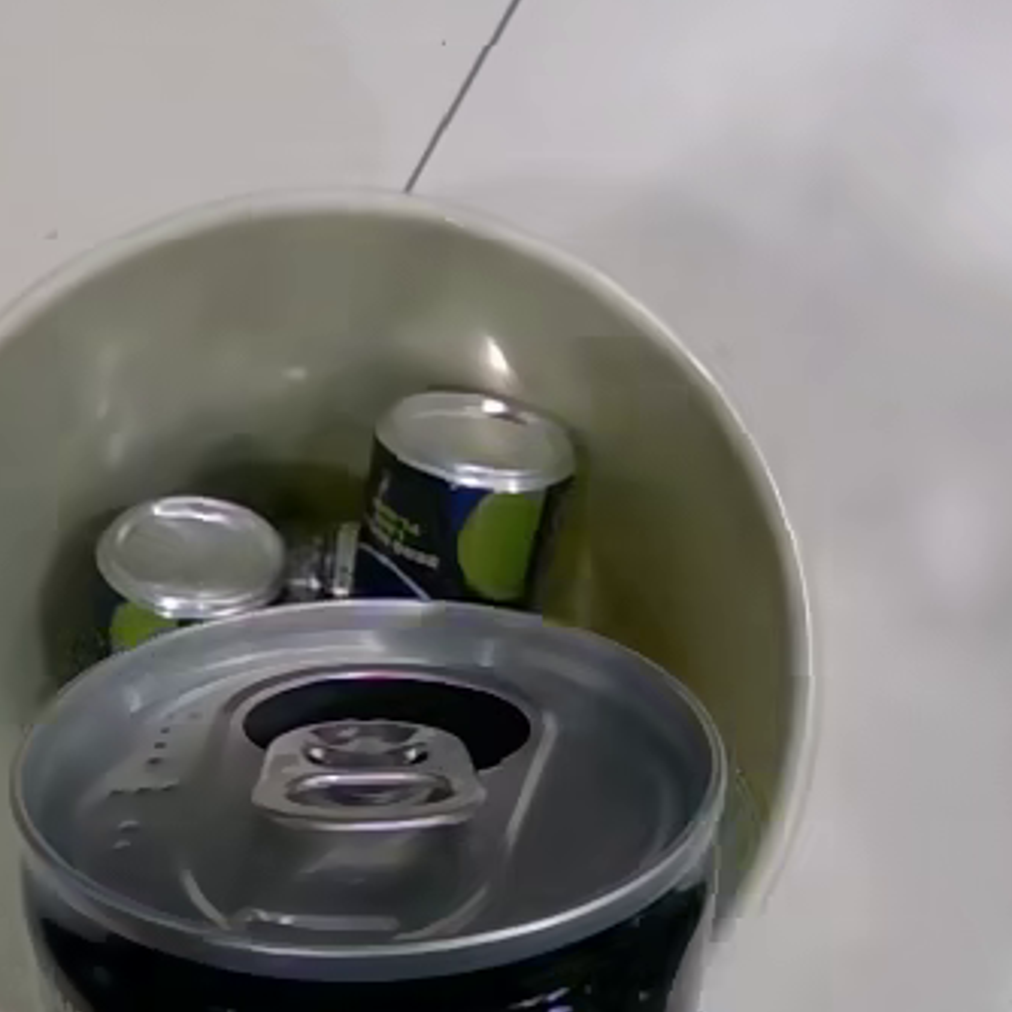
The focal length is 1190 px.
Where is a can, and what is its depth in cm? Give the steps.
Position in the image: (443, 495)
Edge pixels: (368, 488), (558, 507)
Size in the image = √((558 − 368)² + (507 − 488)²) = 191 px
Physical size ≈ 4.9 cm
Depth = focal length × physical size ÷ size in the image = 1190 × 4.9 ÷ 191 = 30.5 cm
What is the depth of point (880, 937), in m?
0.46
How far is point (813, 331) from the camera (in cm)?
50.9
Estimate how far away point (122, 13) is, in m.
0.54
